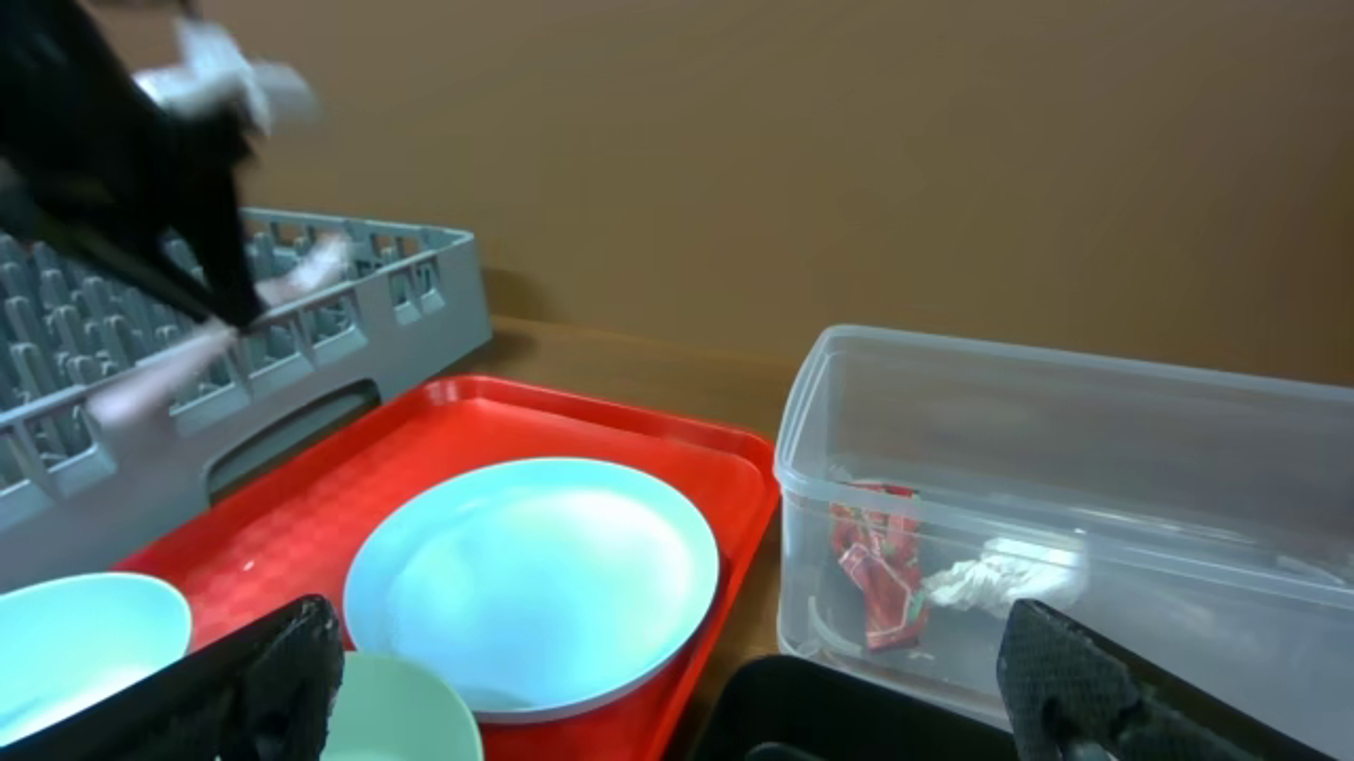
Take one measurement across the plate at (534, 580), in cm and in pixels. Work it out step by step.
Real size ≈ 17.8 cm
Opposite edges: (345, 590), (714, 590)
Size in pixels = 714 − 345 = 369 px
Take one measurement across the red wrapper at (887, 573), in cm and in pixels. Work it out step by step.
Real size ≈ 2.8 cm
Opposite edges: (851, 577), (918, 570)
Size in pixels = √((918 − 851)² + (577 − 570)²) = 67 px
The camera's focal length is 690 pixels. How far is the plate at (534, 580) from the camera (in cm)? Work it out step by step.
Distance = focal length × real size / size in pixels = 690 × 17.8 / 369 = 33.3 cm
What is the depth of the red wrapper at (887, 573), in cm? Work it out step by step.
Distance = focal length × real size / size in pixels = 690 × 2.8 / 67 = 28.8 cm
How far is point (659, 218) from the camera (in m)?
0.622
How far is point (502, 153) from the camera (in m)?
0.649
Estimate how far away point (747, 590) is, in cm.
36.1
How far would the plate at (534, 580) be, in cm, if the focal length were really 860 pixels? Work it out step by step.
Distance = focal length × real size / size in pixels = 860 × 17.8 / 369 = 41.5 cm
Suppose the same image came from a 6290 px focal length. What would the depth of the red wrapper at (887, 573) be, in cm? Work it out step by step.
Distance = focal length × real size / size in pixels = 6290 × 2.8 / 67 = 262.9 cm
